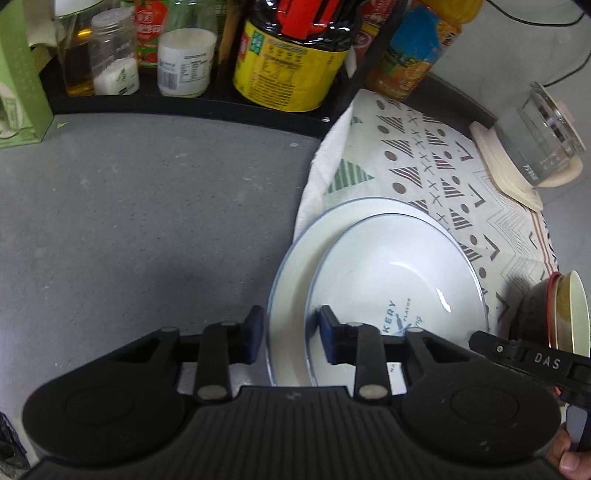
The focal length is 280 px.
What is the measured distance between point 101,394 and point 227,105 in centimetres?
25.0

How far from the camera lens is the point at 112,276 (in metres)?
0.170

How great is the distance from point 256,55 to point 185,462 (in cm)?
25.4

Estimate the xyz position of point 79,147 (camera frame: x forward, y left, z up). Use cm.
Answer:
(19.1, 20.5, 9.5)

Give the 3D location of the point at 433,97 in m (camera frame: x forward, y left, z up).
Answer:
(0.390, -0.250, 0.266)

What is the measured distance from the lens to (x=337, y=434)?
0.151 feet

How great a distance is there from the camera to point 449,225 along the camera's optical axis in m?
0.290

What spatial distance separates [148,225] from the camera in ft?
0.629

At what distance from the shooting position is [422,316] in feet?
0.652

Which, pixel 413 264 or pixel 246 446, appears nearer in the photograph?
pixel 246 446

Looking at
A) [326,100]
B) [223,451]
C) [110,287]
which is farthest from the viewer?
[326,100]

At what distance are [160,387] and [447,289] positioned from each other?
22.3 centimetres

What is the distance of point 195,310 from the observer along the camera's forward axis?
0.182m

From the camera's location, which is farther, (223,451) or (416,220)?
(416,220)

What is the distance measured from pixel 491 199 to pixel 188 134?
1.462 ft

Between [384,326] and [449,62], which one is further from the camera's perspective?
[449,62]

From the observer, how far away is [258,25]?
0.551 feet

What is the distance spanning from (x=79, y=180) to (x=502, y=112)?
0.749 meters

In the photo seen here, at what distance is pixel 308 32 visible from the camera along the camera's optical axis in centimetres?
16.8

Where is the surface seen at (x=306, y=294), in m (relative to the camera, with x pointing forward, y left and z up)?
(0.162, -0.008, -0.029)

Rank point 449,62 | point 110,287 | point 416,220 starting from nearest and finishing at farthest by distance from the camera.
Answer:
1. point 110,287
2. point 416,220
3. point 449,62

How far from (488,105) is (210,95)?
56.1cm

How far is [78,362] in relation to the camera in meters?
0.139
